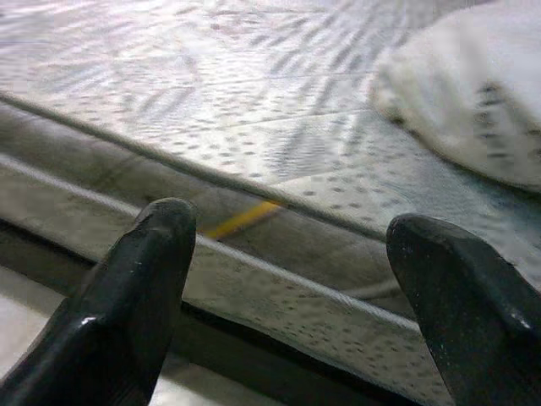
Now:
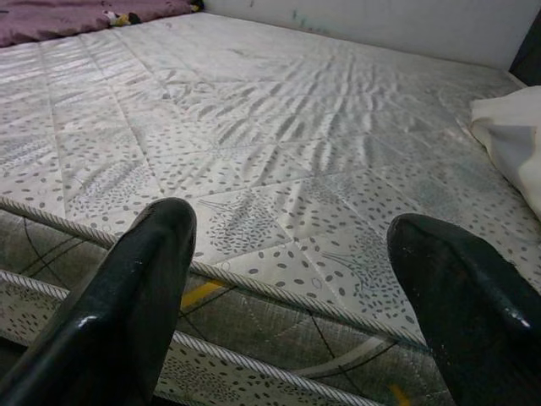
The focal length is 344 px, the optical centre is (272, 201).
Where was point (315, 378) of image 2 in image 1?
[366, 298]
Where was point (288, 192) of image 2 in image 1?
[344, 122]
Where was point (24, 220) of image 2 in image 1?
[91, 138]
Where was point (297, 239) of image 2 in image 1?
[352, 167]
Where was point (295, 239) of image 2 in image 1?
[350, 166]
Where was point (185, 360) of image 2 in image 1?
[238, 278]
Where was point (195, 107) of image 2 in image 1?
[246, 37]
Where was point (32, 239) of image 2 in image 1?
[98, 156]
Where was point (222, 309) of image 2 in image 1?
[278, 227]
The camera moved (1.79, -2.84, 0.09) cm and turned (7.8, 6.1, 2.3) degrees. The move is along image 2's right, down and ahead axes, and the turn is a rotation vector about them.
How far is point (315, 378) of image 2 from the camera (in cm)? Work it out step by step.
In image 1: (366, 298)
Lens distortion: small
Corrected for the turn = (366, 298) rotated by (-7.8, -6.1, -2.3) degrees = (336, 345)
Parallax in y = 345 - 378 = -33 px
Pixels from centre = 345 - 201 = 144 px
Depth = (focal length * move down - pixels from centre * move ahead) / parallax = (344 * (-2.84) - 144 * 0.09) / (-33) = (-976.96 - 12.96) / (-33) = -989.92 / (-33) = 30.0 cm
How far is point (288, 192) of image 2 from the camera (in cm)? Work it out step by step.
In image 1: (344, 122)
Lens distortion: small
Corrected for the turn = (344, 122) rotated by (-7.8, -6.1, -2.3) degrees = (303, 169)
Parallax in y = 169 - 192 = -23 px
Pixels from centre = 169 - 201 = -32 px
Depth = (focal length * move down - pixels from centre * move ahead) / parallax = (344 * (-2.84) - (-32) * 0.09) / (-23) = (-976.96 - (-2.88)) / (-23) = -974.08 / (-23) = 42.4 cm
